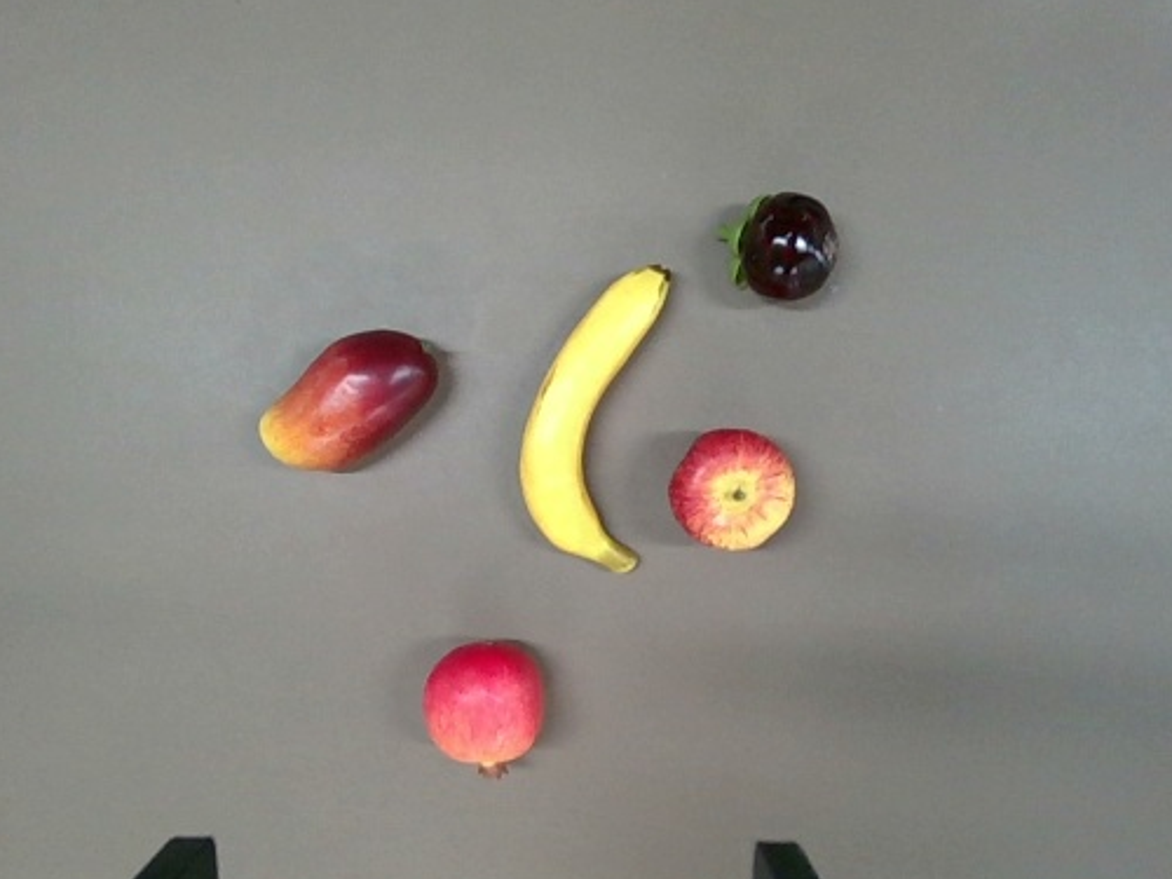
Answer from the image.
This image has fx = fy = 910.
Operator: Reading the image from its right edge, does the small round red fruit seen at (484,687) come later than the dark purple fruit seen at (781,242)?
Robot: yes
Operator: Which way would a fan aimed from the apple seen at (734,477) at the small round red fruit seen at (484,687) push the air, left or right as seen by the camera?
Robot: left
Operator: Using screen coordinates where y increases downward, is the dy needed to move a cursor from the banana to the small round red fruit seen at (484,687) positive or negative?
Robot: positive
